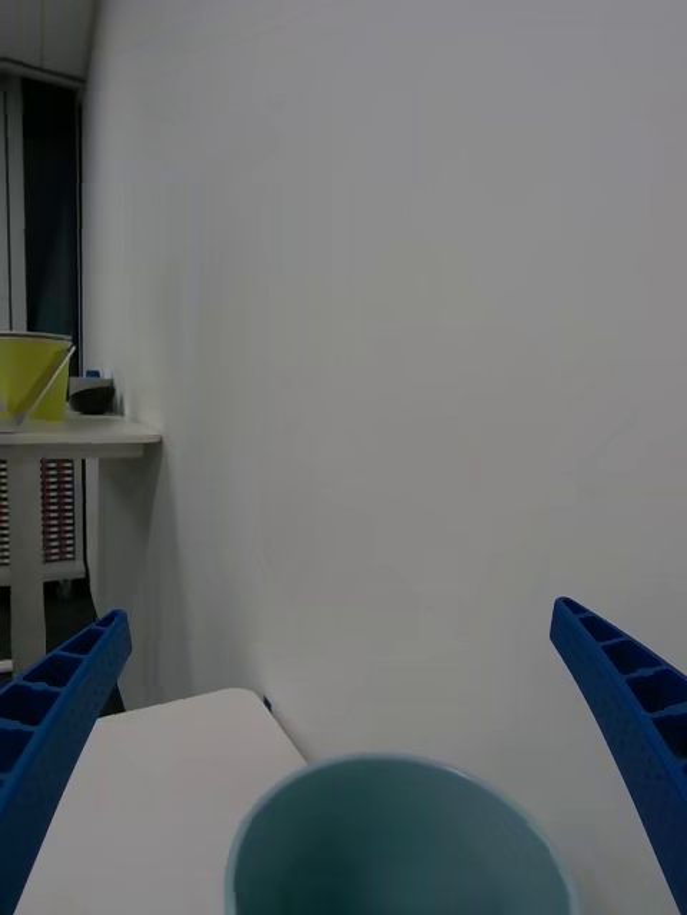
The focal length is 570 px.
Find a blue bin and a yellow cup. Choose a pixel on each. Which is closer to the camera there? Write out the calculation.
Blue bin: pixel (357, 834), depth ≈ 33.8 cm
Yellow cup: pixel (25, 366), depth ≈ 152.7 cm
Compare the depths: 33.8 < 152.7
Closer to the camera: blue bin
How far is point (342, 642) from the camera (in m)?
0.616
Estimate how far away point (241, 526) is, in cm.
89.9
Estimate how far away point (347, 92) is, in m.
0.598
